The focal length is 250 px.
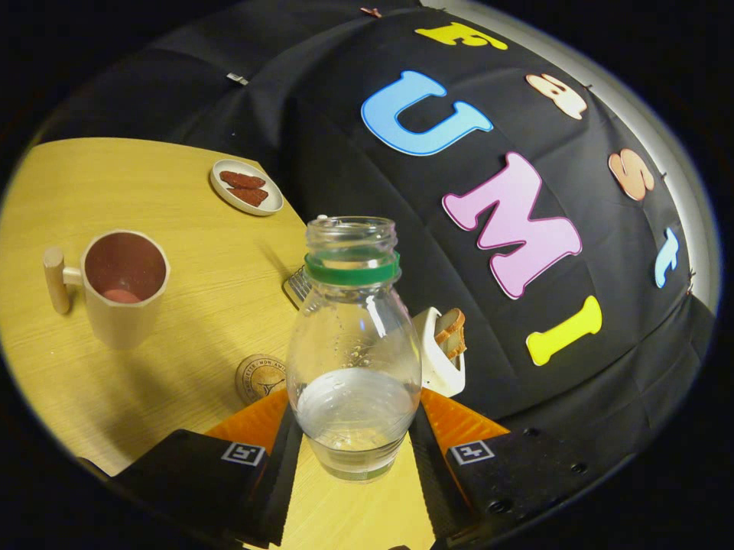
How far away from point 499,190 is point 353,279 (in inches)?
24.59

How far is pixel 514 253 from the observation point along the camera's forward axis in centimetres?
56.7

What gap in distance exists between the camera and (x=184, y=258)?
0.299m

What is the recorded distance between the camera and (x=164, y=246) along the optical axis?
279 millimetres

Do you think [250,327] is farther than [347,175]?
No

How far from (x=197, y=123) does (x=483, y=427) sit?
3.797 feet

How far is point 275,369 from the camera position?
0.297 meters

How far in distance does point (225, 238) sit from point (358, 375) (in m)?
0.420

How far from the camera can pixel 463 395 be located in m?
0.696

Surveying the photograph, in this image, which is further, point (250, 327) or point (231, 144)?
point (231, 144)

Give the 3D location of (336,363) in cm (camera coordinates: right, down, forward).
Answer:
(-1.1, 3.7, 8.5)

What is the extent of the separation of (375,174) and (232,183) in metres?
0.356

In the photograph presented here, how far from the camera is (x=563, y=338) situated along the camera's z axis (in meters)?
0.583

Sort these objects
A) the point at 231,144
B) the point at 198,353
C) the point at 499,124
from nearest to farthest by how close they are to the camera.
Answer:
the point at 198,353 < the point at 499,124 < the point at 231,144

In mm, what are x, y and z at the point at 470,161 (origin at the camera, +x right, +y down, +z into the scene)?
(265, -333, 538)

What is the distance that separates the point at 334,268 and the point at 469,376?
772 mm

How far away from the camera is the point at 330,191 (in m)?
0.643

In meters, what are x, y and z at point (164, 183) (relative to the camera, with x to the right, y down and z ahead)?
(-0.394, -0.215, 0.340)

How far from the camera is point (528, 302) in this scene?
0.586 m

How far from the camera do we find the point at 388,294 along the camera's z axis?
0.090m

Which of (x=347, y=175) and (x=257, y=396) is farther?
(x=347, y=175)

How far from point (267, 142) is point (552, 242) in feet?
3.031

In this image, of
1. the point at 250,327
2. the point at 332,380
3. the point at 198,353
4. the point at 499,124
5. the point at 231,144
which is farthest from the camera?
the point at 231,144
